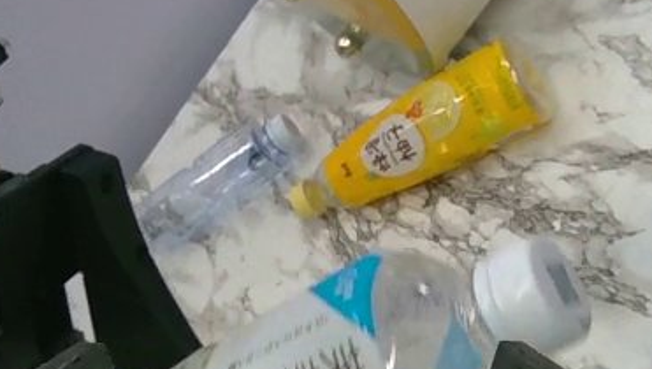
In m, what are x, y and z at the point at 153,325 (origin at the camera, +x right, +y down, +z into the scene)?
(-0.066, 0.055, 0.290)

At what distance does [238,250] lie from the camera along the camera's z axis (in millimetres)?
697

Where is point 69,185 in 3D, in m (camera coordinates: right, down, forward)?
(-0.093, 0.001, 0.279)

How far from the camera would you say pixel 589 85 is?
562mm

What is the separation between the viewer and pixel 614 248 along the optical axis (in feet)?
1.621

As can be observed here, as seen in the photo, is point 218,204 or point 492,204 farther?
point 218,204

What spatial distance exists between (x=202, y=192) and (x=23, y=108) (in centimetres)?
22.8

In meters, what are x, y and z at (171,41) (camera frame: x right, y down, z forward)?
(-0.170, -0.156, 0.860)

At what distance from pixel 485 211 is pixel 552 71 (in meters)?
0.121

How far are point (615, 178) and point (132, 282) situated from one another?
35.7cm

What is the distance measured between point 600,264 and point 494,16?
0.808ft

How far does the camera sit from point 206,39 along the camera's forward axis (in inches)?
34.81

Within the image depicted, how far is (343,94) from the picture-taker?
70.9cm

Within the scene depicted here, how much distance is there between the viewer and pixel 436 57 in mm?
566

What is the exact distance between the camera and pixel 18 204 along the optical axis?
0.265m

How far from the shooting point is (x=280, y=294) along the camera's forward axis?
64.5 cm

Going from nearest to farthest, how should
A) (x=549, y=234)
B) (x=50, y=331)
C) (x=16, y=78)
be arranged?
1. (x=50, y=331)
2. (x=549, y=234)
3. (x=16, y=78)

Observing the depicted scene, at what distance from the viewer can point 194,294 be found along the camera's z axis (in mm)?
705

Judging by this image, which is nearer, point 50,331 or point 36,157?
point 50,331

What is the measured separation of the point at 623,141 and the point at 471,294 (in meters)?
0.371

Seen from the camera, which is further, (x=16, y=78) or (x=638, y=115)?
(x=16, y=78)

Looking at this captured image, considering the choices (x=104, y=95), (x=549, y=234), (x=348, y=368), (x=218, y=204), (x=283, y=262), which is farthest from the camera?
(x=104, y=95)

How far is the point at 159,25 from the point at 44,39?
0.123 m
